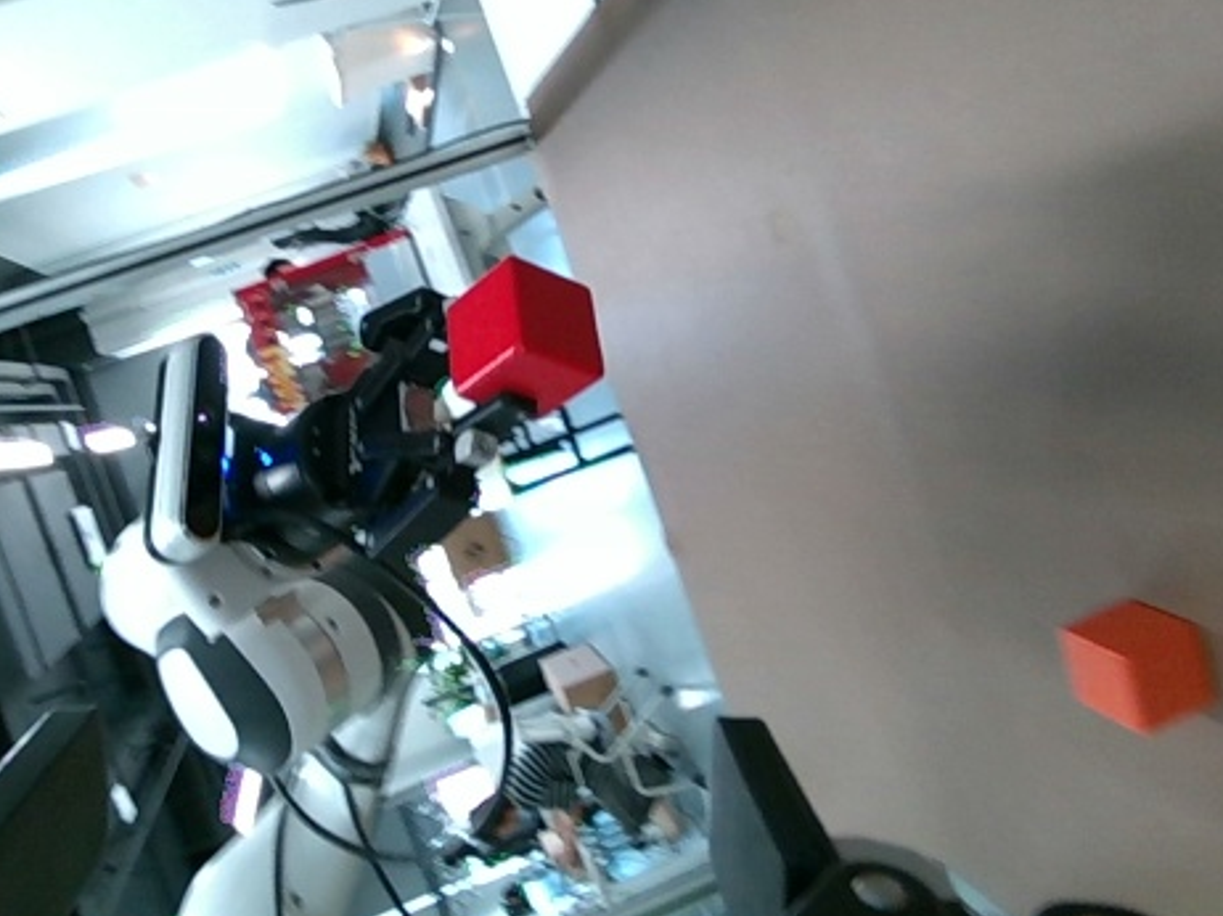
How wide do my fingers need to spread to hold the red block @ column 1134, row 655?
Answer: 7.3 centimetres.
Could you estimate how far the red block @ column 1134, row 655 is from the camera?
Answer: 55.6 centimetres.
